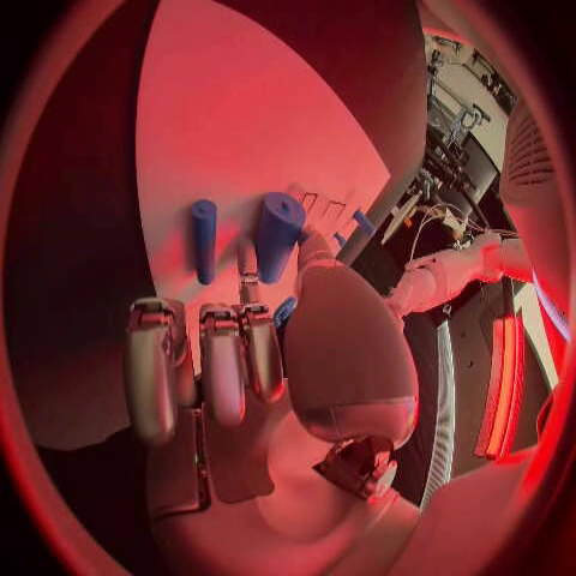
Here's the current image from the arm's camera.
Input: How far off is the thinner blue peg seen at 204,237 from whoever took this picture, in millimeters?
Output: Roughly 84 millimeters.
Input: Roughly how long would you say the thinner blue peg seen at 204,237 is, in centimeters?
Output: It measures roughly 5 centimeters.
